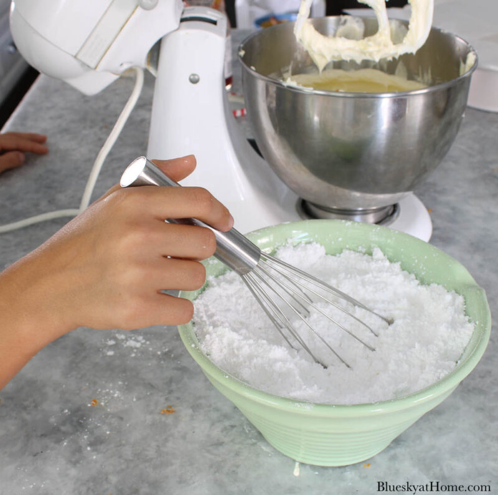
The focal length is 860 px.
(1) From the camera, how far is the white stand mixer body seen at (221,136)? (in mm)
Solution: 859 millimetres.
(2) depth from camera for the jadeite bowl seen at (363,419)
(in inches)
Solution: 22.5 inches.
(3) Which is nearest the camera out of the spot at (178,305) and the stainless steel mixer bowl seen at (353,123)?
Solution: The spot at (178,305).
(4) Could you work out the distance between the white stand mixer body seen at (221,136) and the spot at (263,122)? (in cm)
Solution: 6.0 centimetres.
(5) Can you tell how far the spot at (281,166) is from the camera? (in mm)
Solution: 835 millimetres.
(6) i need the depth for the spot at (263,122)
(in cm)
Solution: 81.6 centimetres.
